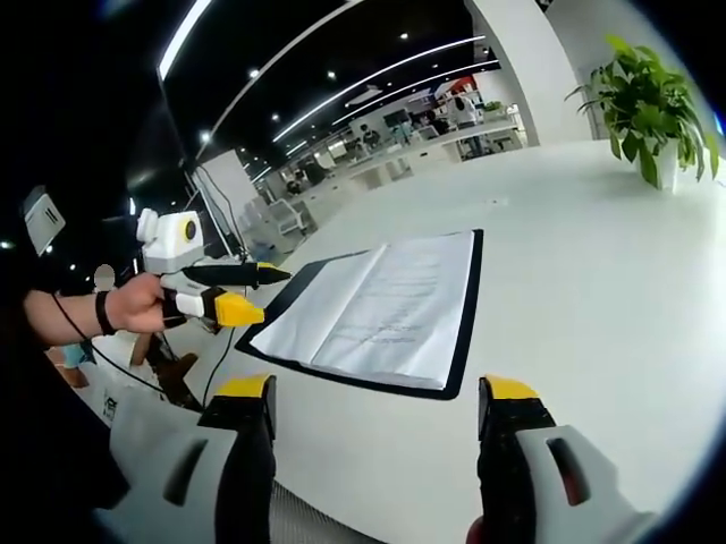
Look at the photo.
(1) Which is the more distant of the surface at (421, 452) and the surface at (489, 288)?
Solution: The surface at (489, 288)
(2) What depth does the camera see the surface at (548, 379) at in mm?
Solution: Approximately 156 millimeters
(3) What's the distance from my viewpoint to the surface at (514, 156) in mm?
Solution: Approximately 721 millimeters
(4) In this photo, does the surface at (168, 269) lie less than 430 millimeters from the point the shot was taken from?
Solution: Yes
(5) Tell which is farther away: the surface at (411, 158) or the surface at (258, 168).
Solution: The surface at (258, 168)
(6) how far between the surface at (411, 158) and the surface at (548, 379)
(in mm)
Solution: Approximately 2495 millimeters
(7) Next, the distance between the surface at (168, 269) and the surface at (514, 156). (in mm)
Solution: Approximately 1039 millimeters
